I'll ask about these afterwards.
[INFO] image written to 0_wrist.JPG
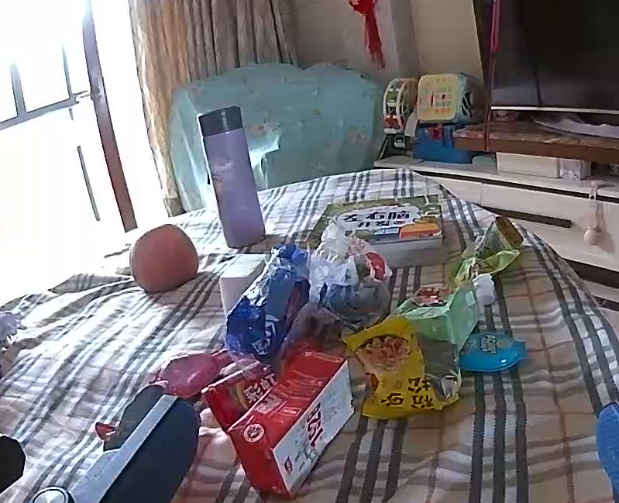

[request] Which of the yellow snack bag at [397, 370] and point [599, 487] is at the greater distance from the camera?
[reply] The yellow snack bag at [397, 370].
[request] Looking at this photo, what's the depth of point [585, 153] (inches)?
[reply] 45.8 inches.
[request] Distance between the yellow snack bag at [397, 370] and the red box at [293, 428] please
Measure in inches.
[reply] 2.8 inches.
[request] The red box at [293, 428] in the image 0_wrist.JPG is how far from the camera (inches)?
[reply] 9.4 inches.
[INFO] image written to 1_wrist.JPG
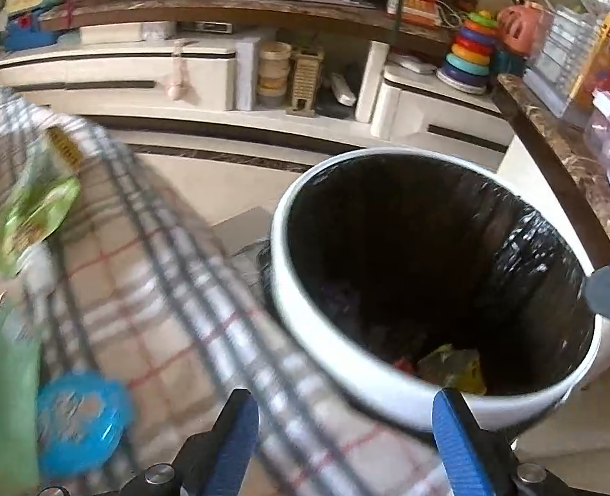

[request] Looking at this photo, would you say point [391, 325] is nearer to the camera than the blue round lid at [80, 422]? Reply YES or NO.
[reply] NO.
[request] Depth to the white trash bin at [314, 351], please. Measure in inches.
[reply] 6.6 inches.
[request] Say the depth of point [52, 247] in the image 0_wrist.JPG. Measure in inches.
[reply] 139.7 inches.
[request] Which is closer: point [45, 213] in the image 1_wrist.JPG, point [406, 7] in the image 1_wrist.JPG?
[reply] Point [45, 213] in the image 1_wrist.JPG.
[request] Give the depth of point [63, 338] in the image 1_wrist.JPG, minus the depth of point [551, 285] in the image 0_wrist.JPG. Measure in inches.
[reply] -8.5 inches.
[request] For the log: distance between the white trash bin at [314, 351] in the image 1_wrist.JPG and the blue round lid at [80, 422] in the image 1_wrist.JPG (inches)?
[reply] 4.2 inches.
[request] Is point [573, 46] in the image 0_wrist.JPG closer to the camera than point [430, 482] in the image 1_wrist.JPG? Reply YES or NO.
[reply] NO.
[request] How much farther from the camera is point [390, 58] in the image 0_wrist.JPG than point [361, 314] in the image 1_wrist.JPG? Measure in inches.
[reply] 68.2 inches.
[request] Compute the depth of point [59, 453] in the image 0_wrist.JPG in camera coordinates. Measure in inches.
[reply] 12.3 inches.
